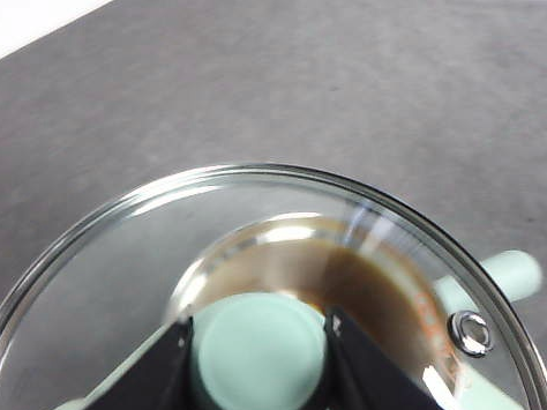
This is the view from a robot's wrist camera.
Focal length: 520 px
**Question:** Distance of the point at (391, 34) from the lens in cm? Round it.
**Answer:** 65 centimeters

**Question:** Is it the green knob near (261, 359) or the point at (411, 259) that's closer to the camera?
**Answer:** The green knob near (261, 359)

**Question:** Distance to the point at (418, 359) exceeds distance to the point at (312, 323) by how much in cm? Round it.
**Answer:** 5 centimeters

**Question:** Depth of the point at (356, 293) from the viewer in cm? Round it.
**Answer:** 17 centimeters

